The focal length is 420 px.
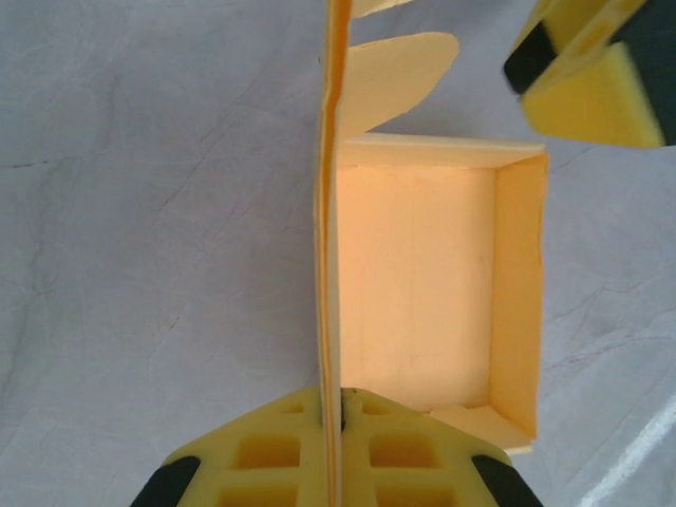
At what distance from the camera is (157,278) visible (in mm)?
226

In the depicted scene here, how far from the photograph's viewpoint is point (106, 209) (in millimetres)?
223

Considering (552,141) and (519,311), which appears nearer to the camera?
(519,311)

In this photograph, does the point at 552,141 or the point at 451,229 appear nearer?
the point at 451,229

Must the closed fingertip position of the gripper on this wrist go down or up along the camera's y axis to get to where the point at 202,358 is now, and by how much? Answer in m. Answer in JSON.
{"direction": "down", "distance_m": 0.022}

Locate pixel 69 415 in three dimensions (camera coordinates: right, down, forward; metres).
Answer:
(-0.140, 0.086, 0.219)

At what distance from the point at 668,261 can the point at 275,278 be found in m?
0.251

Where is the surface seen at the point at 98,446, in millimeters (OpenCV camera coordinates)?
(-125, 103, 220)

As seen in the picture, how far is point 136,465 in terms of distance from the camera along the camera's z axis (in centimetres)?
22.3

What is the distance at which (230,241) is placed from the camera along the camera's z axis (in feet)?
0.758

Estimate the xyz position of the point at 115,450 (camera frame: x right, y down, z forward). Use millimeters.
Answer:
(-117, 105, 221)

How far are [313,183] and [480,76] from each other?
122mm

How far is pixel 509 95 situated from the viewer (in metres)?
0.254

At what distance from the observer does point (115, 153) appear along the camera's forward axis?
224mm

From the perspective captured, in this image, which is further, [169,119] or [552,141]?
[552,141]

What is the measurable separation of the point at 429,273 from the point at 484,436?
0.089 m

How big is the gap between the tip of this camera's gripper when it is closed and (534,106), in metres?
0.114

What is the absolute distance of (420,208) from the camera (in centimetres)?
22.9

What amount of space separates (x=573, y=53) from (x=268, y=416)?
5.15 inches

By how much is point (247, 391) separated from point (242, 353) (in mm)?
21

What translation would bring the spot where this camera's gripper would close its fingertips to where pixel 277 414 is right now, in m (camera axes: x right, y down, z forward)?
(-0.011, -0.006, -0.017)

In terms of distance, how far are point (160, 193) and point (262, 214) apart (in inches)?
2.24

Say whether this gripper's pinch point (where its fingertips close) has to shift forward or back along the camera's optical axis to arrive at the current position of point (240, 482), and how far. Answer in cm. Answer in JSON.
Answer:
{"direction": "back", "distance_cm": 3.7}

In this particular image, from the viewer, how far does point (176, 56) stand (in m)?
0.229

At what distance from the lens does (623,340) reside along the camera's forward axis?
0.853 ft
